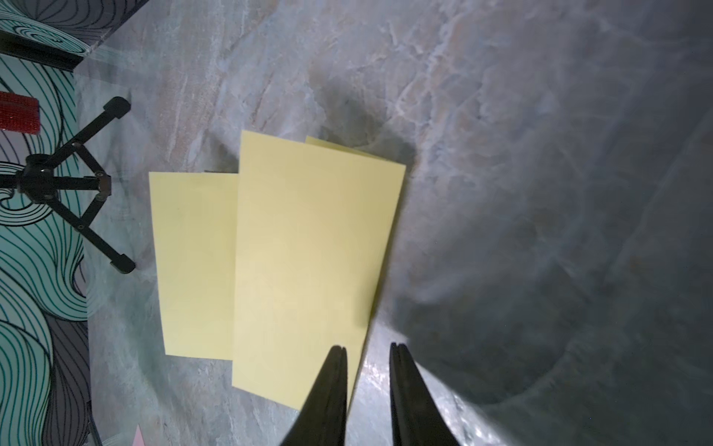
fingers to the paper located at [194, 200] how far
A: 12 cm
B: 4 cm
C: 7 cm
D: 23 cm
A
